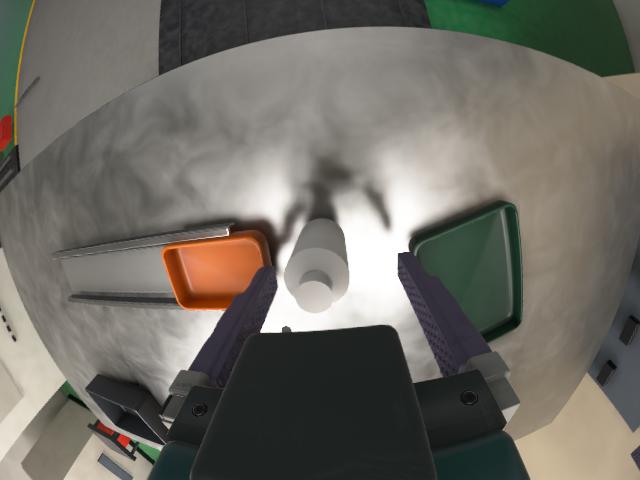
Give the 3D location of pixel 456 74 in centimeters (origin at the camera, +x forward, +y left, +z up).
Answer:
(15.2, -10.8, 13.0)

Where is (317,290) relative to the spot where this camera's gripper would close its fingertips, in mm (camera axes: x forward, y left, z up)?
(-50, 12, -3)

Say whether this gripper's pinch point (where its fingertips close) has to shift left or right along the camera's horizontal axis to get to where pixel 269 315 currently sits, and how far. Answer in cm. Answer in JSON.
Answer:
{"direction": "left", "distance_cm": 5.8}

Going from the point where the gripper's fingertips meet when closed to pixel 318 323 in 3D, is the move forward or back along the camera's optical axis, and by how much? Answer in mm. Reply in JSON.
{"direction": "forward", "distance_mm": 61}

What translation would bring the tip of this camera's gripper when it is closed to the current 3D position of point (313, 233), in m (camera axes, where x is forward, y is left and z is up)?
(-0.012, 0.015, 0.024)

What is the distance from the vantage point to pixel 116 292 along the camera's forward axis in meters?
0.237

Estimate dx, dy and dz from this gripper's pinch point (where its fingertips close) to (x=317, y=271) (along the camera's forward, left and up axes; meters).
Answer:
(-0.041, 0.012, 0.005)

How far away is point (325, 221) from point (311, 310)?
79 millimetres

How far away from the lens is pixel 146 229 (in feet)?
0.682

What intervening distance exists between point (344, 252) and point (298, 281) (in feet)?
0.109

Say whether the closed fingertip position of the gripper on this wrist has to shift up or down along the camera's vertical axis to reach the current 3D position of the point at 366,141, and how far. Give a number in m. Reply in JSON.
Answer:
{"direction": "up", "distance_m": 0.092}

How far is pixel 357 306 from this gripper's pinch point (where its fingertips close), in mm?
69

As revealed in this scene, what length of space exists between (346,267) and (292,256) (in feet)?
0.095

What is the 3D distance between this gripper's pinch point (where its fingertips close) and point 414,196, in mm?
85

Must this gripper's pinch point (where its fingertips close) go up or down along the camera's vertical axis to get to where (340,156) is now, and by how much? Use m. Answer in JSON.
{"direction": "up", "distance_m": 0.082}

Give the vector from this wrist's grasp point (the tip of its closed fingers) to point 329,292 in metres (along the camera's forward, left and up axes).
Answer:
(-0.050, 0.006, -0.004)

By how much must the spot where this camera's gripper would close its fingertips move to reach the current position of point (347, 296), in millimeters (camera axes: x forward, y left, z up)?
(50, -13, -29)

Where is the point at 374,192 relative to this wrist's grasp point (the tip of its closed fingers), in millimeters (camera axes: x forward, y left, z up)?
(20, -30, 56)

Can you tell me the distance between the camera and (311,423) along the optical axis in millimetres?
28

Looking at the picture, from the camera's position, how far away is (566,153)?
0.521 feet
